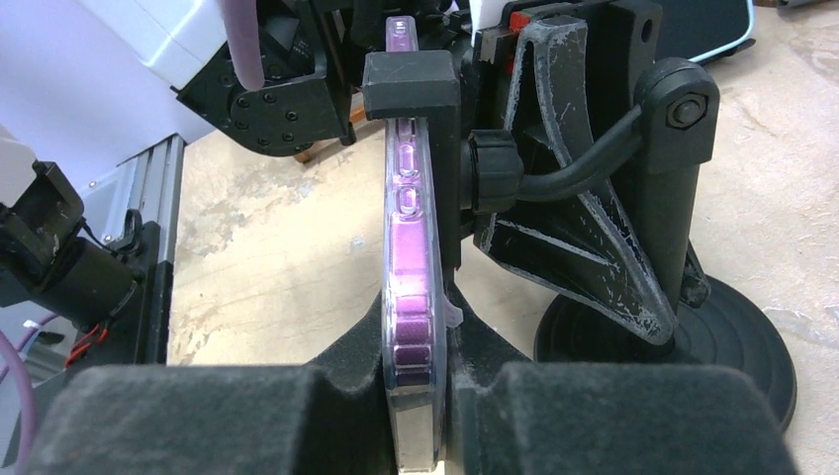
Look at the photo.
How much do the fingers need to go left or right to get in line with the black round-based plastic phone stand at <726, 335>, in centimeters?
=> 14.3 centimeters right.
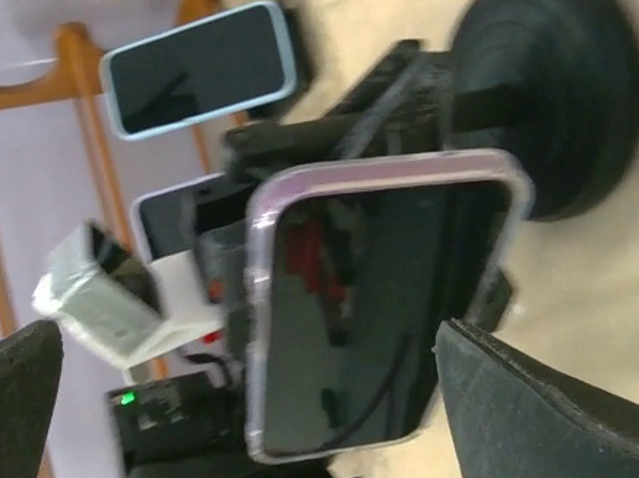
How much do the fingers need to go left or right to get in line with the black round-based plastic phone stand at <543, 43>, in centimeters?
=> 12.0 centimeters right.
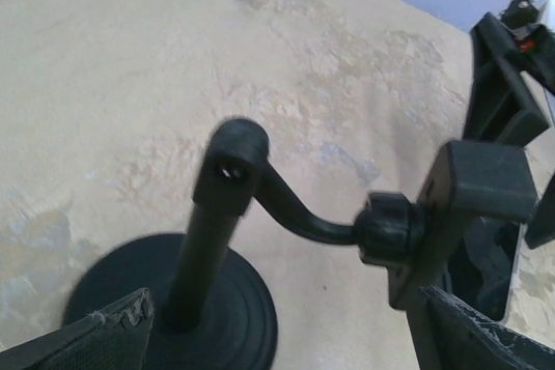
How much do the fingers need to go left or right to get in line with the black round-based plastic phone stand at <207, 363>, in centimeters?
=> 4.5 centimeters left.
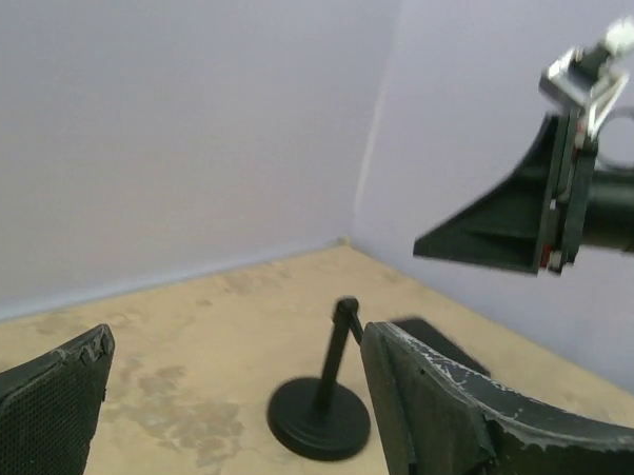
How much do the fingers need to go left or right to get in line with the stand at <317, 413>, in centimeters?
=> 5.7 centimeters right.
